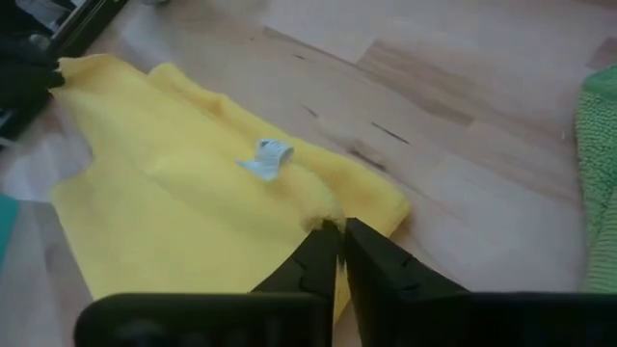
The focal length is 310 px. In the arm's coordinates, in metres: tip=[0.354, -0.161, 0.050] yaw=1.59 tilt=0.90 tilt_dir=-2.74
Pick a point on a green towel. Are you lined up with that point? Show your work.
Green towel: at (596, 115)
Where the gripper would land if lowered straight down: (382, 260)
Gap right in the image ≈ 0.102 m
Gap up in the image ≈ 0.052 m
Image right, in the arm's axes = (cos(yaw), sin(yaw)) = (cos(1.59), sin(1.59)) = (-0.019, 1.000)
Image up, in the arm's axes = (-sin(yaw), cos(yaw)) = (-1.000, -0.019)
Move = gap right × image right + gap up × image up = 0.102 × (-0.019, 1.000) + 0.052 × (-1.000, -0.019) = (-0.054, 0.101) m
New position = tip + move = (0.354, -0.161) + (-0.054, 0.101) = (0.300, -0.060) m
Length of the move = √((-0.054)² + 0.101²) = 0.115 m
Lined up (within 0.02 m)? 0.115 ≥ 0.02, so no
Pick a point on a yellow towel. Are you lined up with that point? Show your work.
Yellow towel: at (183, 226)
Where the gripper would land if lowered straight down: (382, 260)
Gap right in the image ≈ -0.140 m
Gap up in the image ≈ 0.034 m
Image right, in the arm's axes = (cos(yaw), sin(yaw)) = (cos(1.59), sin(1.59)) = (-0.019, 1.000)
Image up, in the arm's axes = (-sin(yaw), cos(yaw)) = (-1.000, -0.019)
Move = gap right × image right + gap up × image up = -0.140 × (-0.019, 1.000) + 0.034 × (-1.000, -0.019) = (-0.031, -0.141) m
New position = tip + move = (0.354, -0.161) + (-0.031, -0.141) = (0.323, -0.302) m
Length of the move = √((-0.031)² + (-0.141)²) = 0.144 m
Lined up (within 0.02 m)? 0.144 ≥ 0.02, so no
